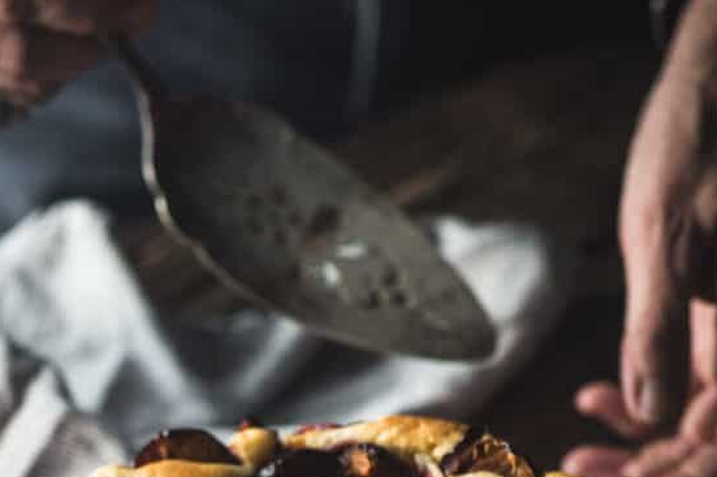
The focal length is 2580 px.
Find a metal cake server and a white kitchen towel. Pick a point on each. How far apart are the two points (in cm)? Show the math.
Metal cake server: pixel (298, 228), depth ≈ 88.9 cm
White kitchen towel: pixel (90, 374), depth ≈ 95.6 cm
Offset in the image plane ≈ 8.8 cm
Depth offset = 95.6 − 88.9 = 6.7 cm
Distance = √(offset in the image plane² + depth offset²) = √(8.8² + 6.7²) = 11.1 cm
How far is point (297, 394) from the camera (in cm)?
95.8
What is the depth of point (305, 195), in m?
0.897
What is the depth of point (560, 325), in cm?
98.6
